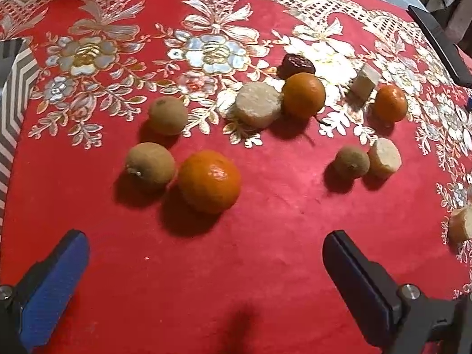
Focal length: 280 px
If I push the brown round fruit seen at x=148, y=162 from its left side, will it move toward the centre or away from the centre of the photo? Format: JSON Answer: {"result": "toward the centre"}
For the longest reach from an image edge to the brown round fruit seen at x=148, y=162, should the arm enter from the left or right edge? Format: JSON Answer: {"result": "right"}
